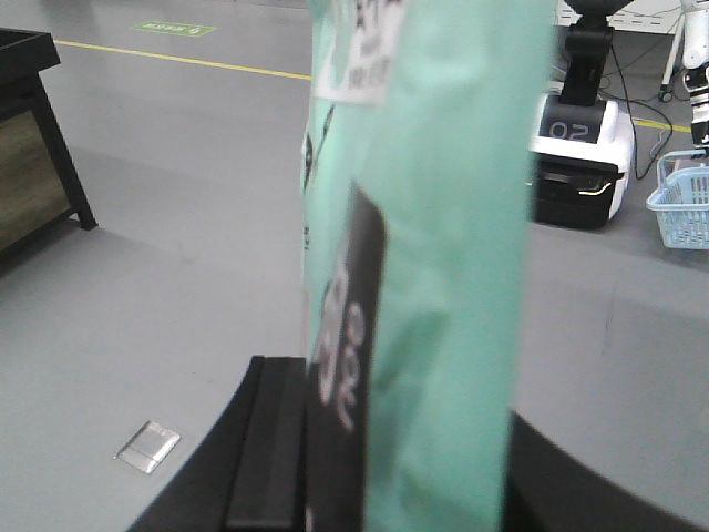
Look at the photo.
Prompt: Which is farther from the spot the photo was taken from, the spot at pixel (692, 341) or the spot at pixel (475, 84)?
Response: The spot at pixel (692, 341).

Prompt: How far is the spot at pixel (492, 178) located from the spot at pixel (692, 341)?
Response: 5.8 feet.

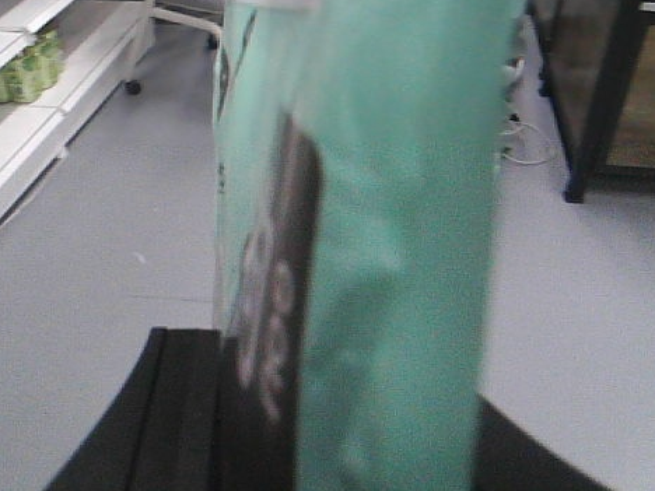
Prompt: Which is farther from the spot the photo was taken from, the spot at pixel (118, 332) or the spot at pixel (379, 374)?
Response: The spot at pixel (118, 332).

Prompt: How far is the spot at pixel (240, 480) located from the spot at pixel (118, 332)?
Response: 5.2 feet.

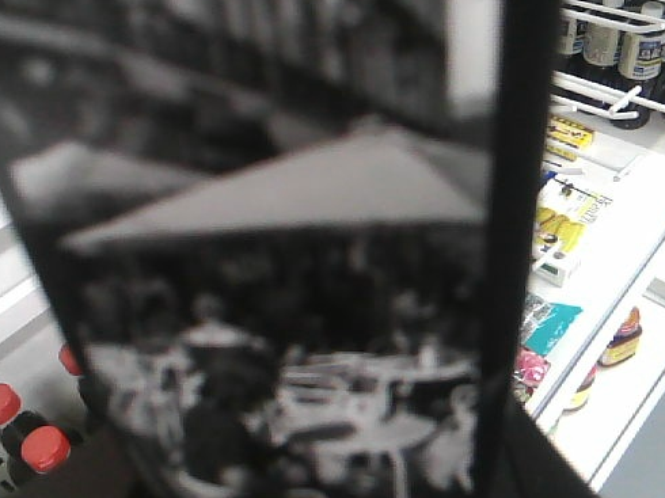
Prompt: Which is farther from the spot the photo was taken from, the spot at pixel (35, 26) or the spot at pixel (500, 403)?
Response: The spot at pixel (500, 403).

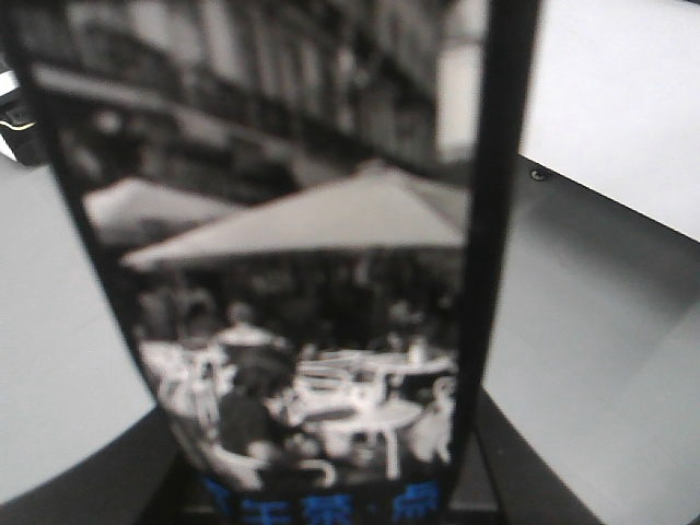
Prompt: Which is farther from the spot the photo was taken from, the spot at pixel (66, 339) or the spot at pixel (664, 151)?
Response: The spot at pixel (66, 339).

